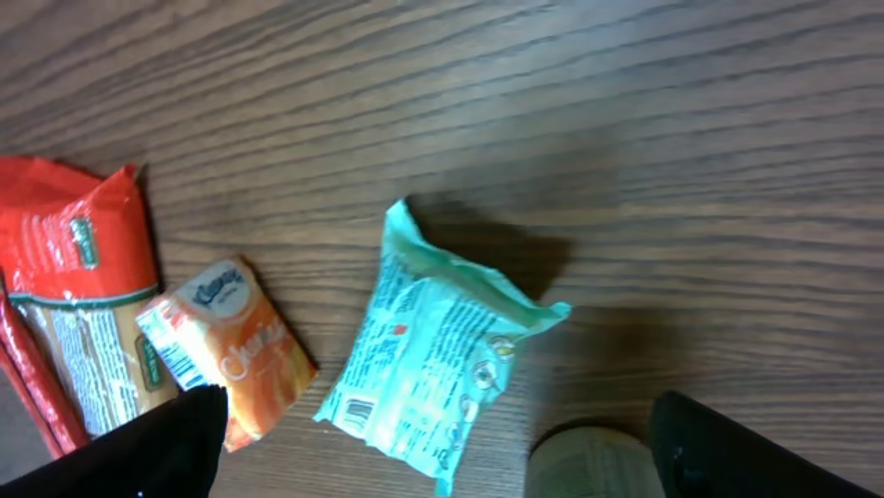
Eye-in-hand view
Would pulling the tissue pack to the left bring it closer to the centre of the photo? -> no
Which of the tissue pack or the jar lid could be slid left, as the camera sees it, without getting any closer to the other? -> the tissue pack
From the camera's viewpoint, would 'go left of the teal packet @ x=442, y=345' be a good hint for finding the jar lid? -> no
